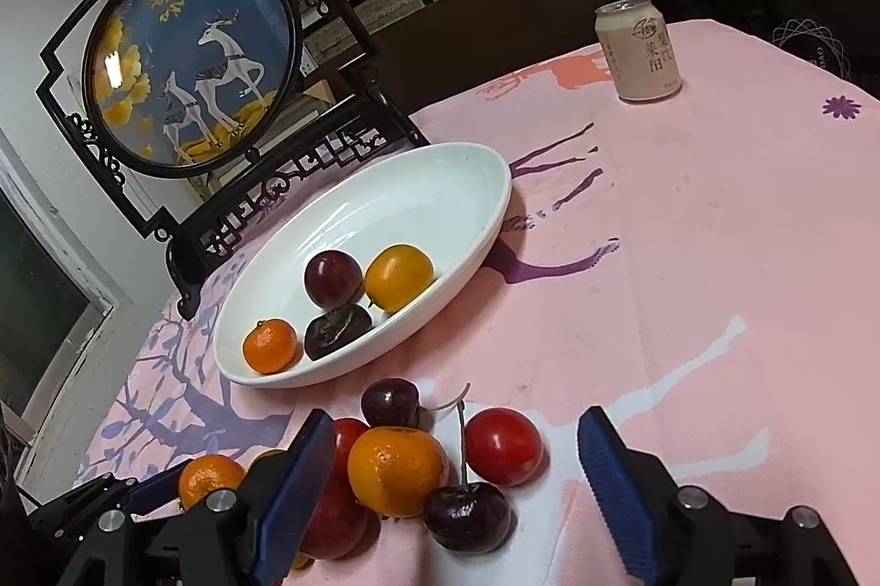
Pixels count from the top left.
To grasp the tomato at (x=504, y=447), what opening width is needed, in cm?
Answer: 2.9 centimeters
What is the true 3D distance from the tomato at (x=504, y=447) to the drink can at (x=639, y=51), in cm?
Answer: 32.7 centimeters
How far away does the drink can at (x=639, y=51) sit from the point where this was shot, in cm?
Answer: 28.3 centimeters
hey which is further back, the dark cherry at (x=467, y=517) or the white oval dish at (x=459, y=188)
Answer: The white oval dish
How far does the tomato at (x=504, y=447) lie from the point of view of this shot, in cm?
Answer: 14.3 centimeters
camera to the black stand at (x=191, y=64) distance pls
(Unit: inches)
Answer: 14.7 inches
